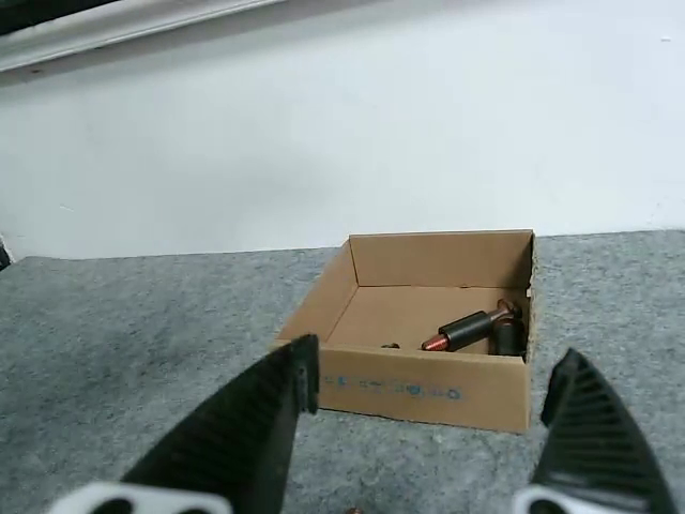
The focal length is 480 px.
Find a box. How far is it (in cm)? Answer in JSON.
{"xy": [428, 393], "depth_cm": 27.2}
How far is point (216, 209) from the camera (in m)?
0.542
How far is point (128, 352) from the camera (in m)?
0.416
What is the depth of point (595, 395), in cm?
9.8
